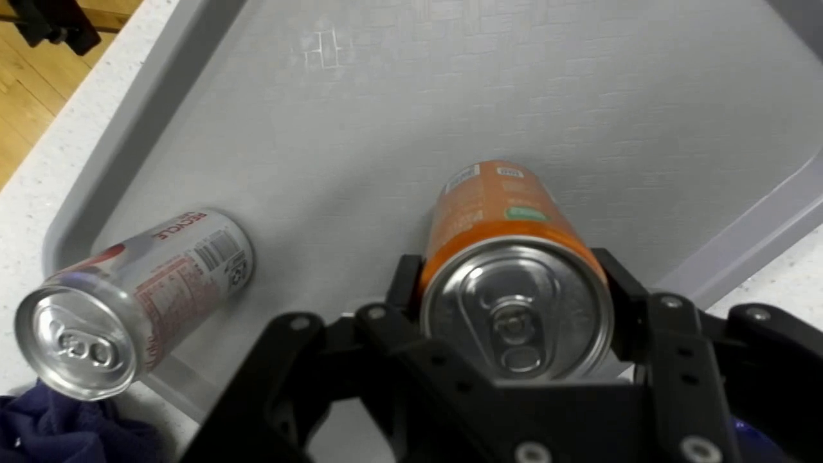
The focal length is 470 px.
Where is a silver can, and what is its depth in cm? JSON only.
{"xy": [515, 298], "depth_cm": 14.1}
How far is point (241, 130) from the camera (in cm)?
26.3
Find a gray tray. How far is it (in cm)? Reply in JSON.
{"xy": [310, 108], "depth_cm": 25.4}
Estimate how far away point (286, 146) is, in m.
0.263
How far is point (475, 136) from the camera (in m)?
0.248
